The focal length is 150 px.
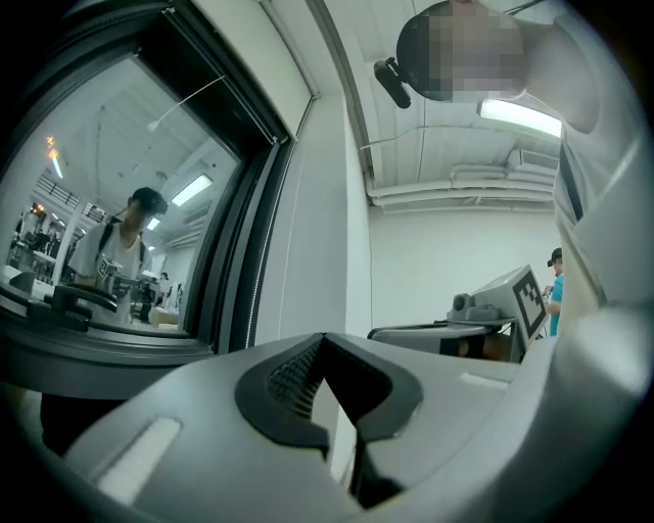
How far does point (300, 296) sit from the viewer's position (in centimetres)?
34.0

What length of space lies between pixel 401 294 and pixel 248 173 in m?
1.837

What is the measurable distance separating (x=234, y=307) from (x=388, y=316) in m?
1.715

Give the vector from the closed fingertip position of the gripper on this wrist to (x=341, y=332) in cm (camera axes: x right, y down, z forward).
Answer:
(2.5, 8.5, 16.9)

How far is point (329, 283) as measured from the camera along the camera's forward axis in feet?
1.068

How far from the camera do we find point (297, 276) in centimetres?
36.1

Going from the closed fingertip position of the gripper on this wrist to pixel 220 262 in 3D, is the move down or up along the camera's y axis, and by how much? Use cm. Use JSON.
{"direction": "up", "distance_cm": 5.0}

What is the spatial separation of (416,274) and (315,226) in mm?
1759

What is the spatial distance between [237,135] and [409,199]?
184.6cm

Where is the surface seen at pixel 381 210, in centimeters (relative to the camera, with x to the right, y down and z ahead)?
(82.5, -71.7, 208.9)

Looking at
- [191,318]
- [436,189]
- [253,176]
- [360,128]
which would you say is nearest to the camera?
[191,318]

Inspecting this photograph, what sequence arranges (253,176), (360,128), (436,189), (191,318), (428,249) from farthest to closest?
1. (428,249)
2. (436,189)
3. (360,128)
4. (253,176)
5. (191,318)

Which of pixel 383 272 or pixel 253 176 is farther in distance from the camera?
pixel 383 272

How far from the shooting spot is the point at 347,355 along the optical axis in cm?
8.1

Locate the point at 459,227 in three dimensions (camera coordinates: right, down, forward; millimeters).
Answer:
(1816, -450, 1664)

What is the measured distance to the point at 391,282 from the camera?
175.9 cm

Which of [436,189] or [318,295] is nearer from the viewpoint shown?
[318,295]

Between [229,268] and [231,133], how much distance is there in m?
0.521

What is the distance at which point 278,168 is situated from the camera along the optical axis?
499mm

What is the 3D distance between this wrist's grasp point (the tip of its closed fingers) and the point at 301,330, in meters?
0.228

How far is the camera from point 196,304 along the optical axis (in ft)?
1.097

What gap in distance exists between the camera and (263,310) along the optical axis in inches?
14.40

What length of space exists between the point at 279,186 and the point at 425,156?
1.925m

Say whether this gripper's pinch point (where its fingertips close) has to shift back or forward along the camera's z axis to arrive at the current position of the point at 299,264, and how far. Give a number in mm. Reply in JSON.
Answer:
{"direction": "forward", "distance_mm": 261}

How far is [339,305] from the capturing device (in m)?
0.300

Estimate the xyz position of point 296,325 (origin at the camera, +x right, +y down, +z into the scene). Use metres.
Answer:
(-0.060, 0.142, 0.319)

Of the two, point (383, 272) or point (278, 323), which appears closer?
point (278, 323)
